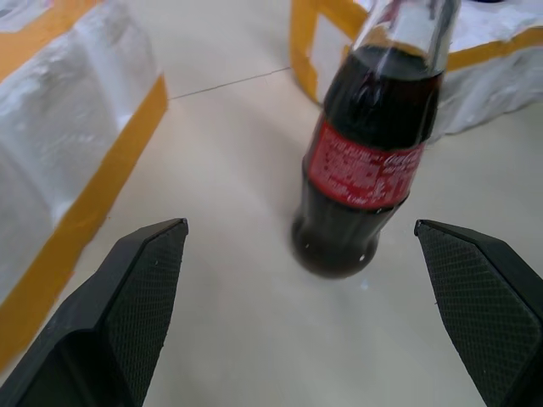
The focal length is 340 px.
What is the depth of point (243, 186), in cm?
25.6
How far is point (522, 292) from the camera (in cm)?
6.1
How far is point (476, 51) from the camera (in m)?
0.22
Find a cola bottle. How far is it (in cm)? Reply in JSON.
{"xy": [379, 106], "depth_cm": 12.7}
